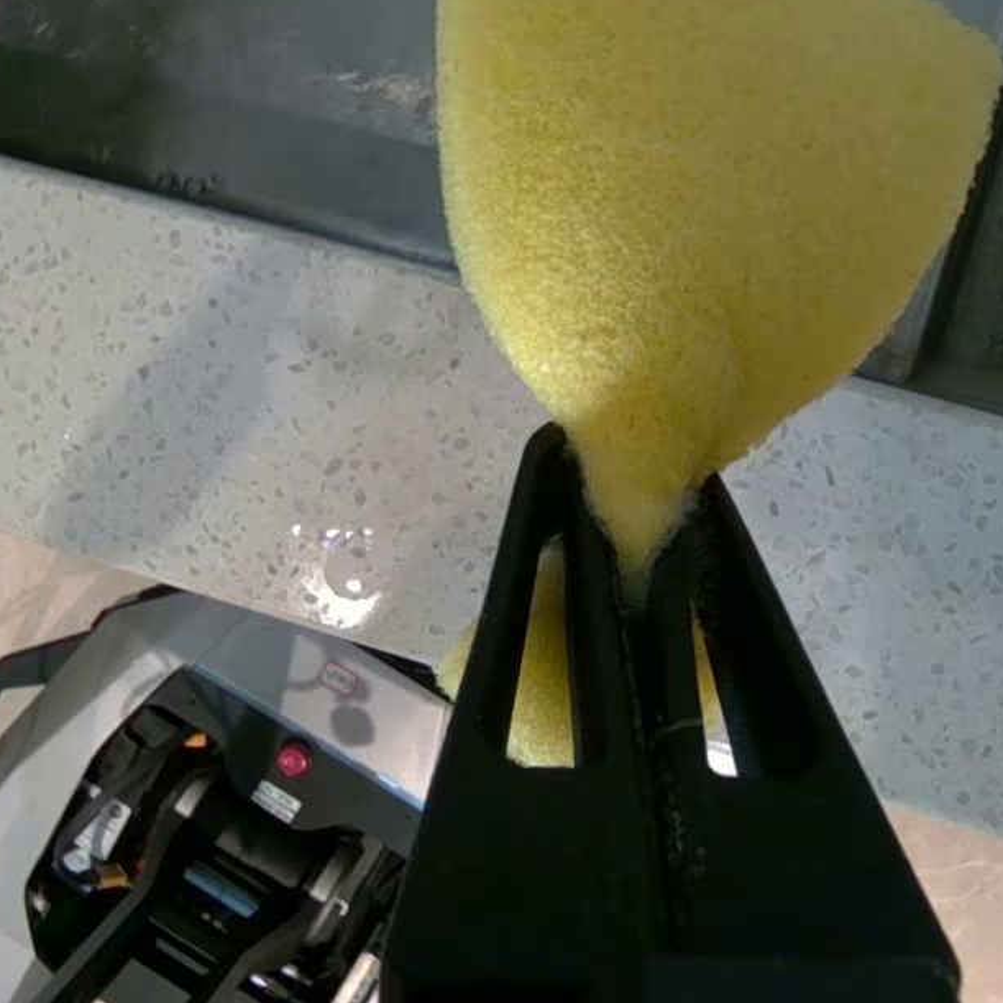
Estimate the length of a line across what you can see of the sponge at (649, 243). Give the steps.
Actual span ≈ 5.1 cm
Edge pixels: (453, 243), (941, 243)
Span in pixels = 941 - 453 = 488 px
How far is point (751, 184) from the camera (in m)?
0.100
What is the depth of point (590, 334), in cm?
10.0
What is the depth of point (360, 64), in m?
0.517
